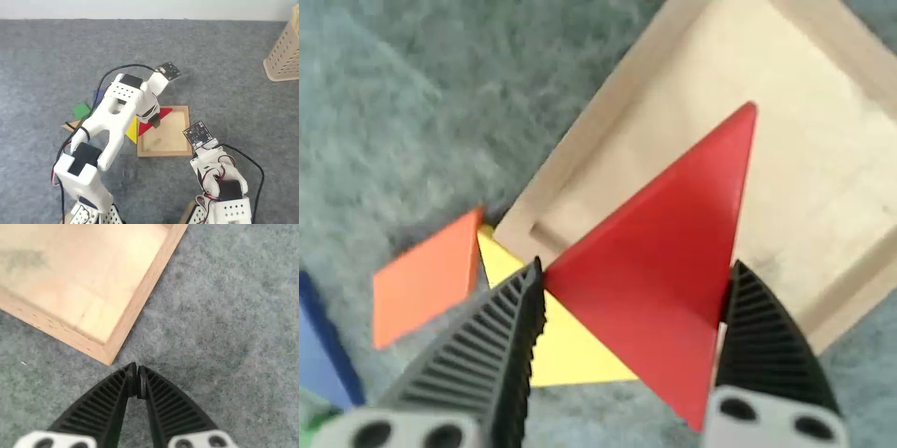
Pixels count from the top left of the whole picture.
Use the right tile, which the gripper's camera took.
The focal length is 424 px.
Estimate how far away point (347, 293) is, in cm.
15.9
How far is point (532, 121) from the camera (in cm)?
13.5
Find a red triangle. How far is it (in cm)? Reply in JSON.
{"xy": [668, 242], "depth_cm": 10.2}
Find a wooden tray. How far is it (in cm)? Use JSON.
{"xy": [580, 131], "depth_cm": 13.1}
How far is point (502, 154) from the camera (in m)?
0.139
